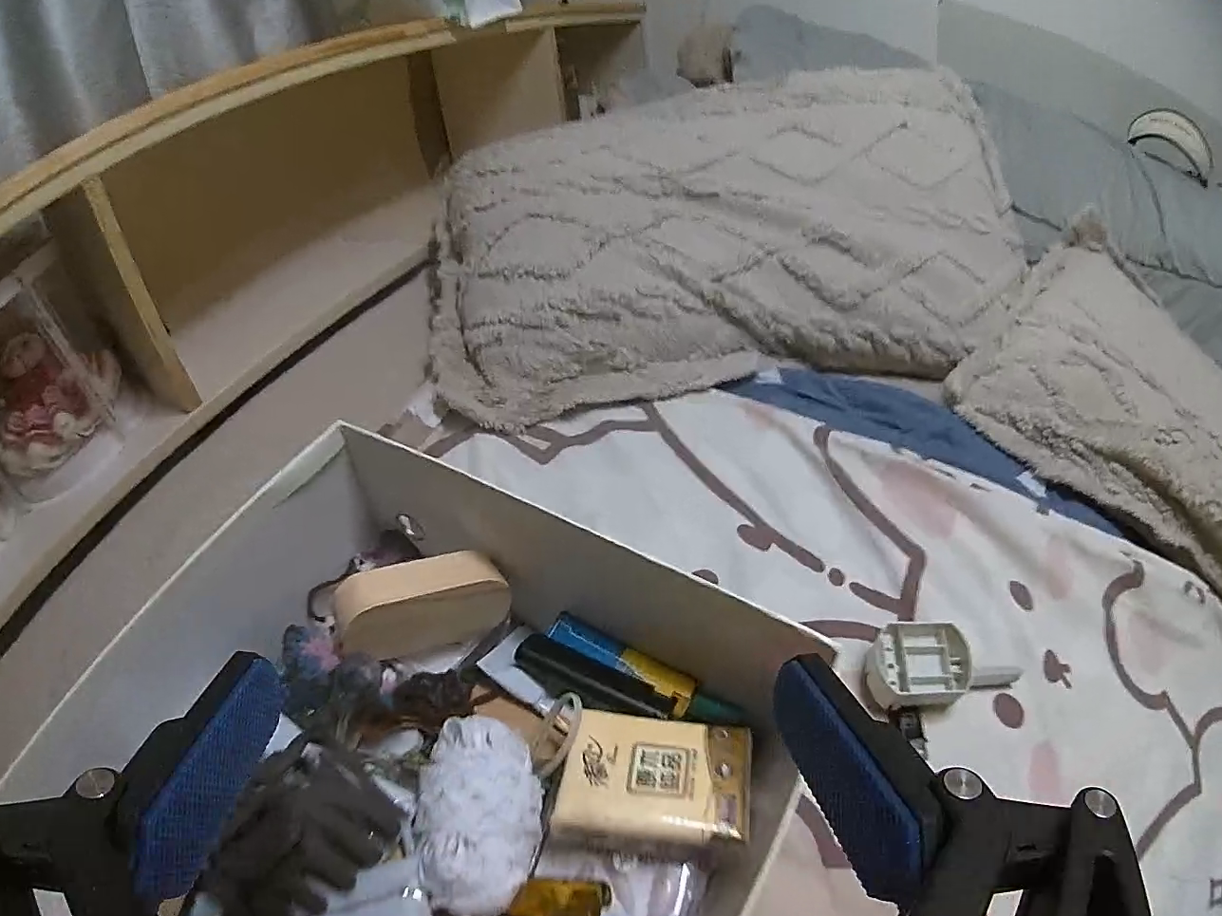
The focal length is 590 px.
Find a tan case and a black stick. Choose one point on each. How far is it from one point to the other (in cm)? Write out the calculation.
Tan case: pixel (425, 602), depth ≈ 26.2 cm
Black stick: pixel (592, 678), depth ≈ 25.7 cm
Offset in the image plane ≈ 8.3 cm
Depth offset = 26.2 − 25.7 = 0.5 cm
Total distance = √(offset in the image plane² + depth offset²) = √(8.3² + 0.5²) = 8.3 cm
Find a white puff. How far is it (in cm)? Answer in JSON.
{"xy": [478, 796], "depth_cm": 19.0}
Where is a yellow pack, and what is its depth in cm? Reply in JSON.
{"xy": [653, 782], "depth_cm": 19.7}
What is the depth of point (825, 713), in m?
0.086
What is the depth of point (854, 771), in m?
0.074
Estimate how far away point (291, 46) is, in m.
0.625
